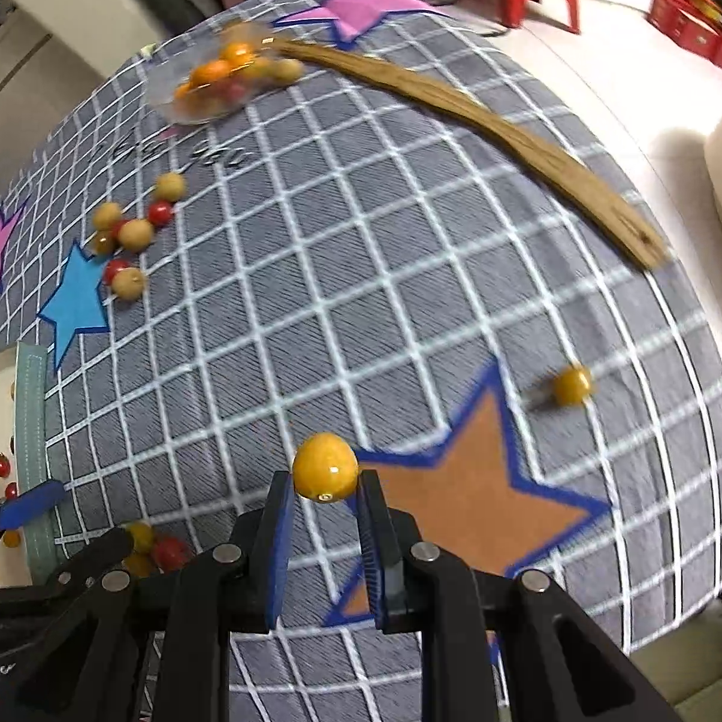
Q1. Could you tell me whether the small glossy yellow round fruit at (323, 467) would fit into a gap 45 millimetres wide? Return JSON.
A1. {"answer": true}

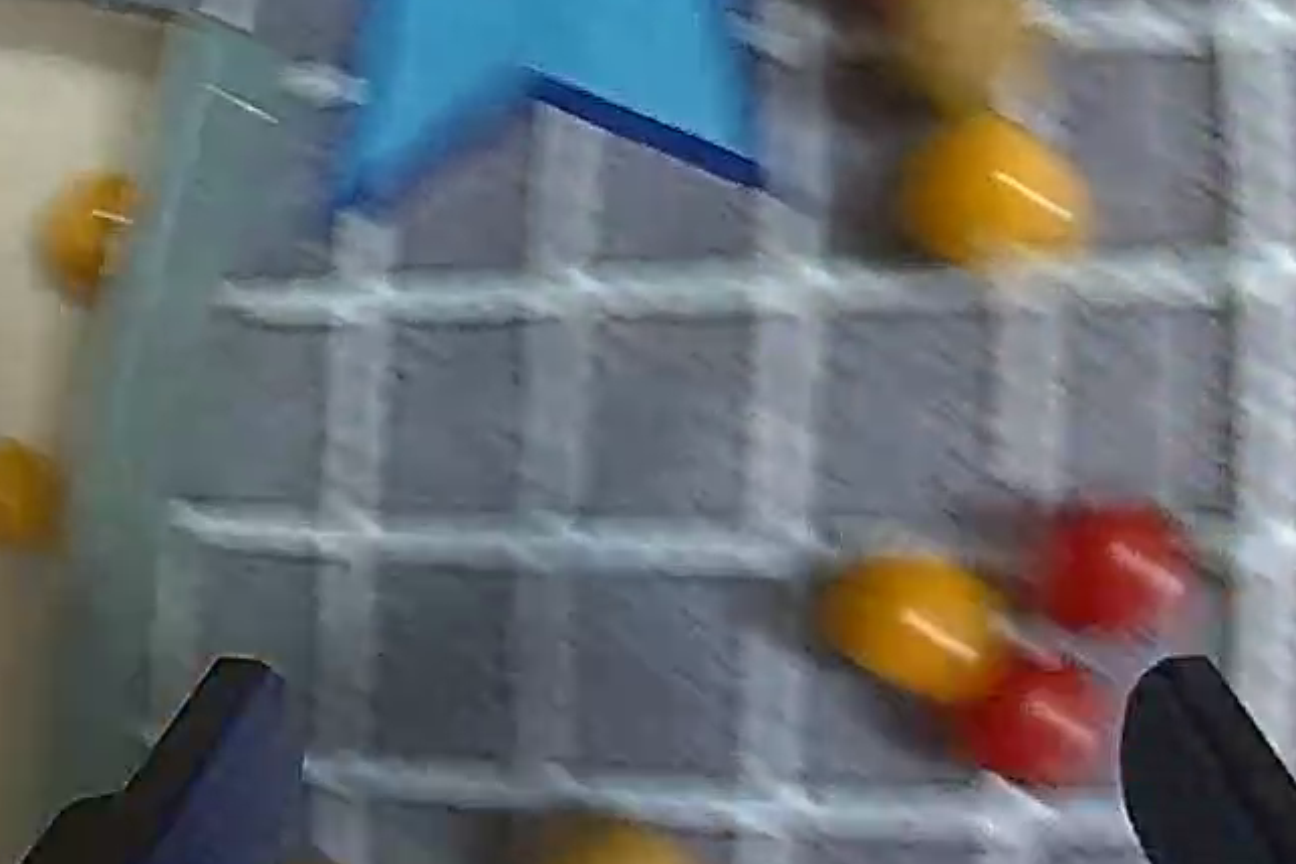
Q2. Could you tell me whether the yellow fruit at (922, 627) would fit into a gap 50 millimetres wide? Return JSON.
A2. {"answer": true}

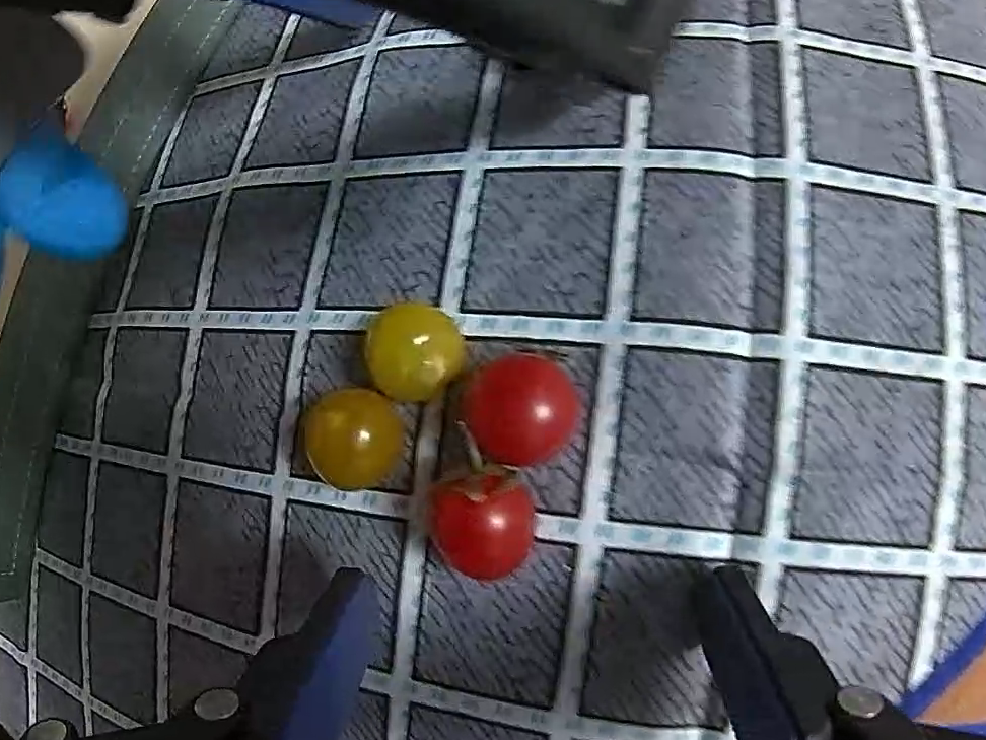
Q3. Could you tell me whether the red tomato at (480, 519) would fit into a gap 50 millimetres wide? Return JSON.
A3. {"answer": true}

